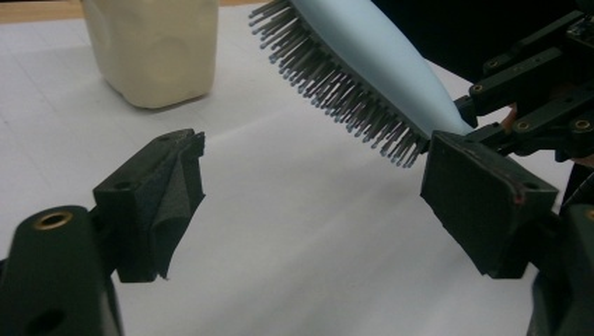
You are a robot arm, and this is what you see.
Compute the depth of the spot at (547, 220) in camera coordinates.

Roughly 0.069 m

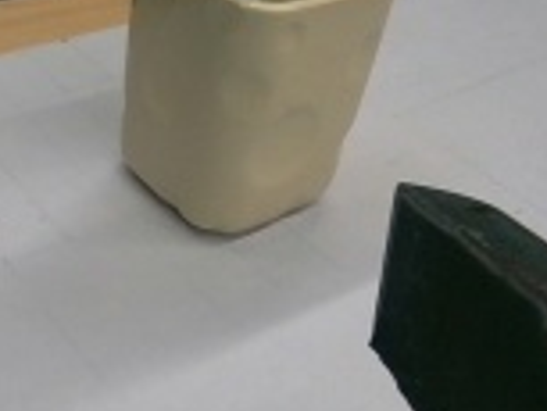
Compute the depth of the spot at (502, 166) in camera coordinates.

Roughly 0.431 m

